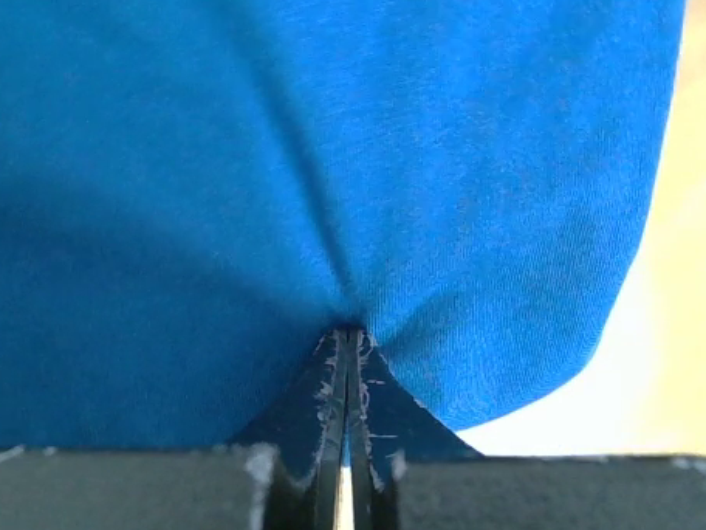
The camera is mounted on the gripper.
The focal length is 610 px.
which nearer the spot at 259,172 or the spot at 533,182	the spot at 259,172
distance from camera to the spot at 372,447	0.079 m
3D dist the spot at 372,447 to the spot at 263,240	0.077 m
